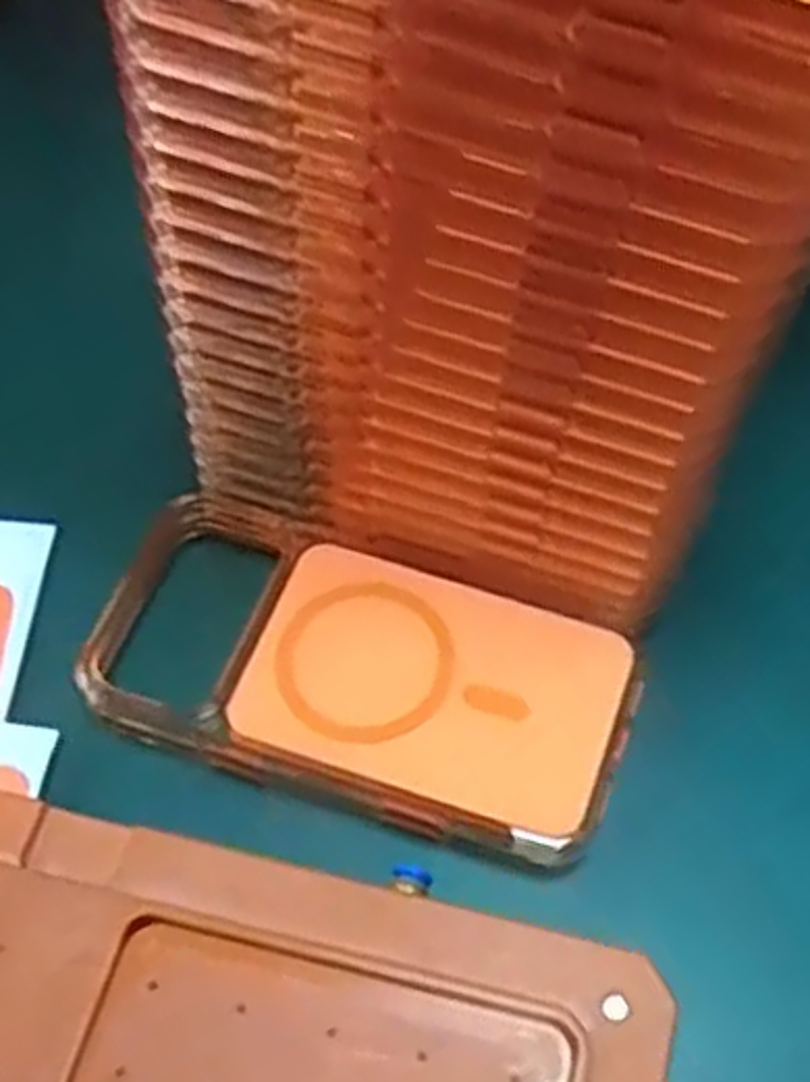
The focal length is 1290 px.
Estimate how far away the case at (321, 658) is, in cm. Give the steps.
Opposite edges: (111, 594), (613, 769)
Physical size: about 16.4 cm
Size in the image = sqrt((613 - 111)^2 + (769 - 594)^2) = 532 px
Distance = focal length * physical size / size in the image = 1290 * 16.4 / 532 = 39.8 cm
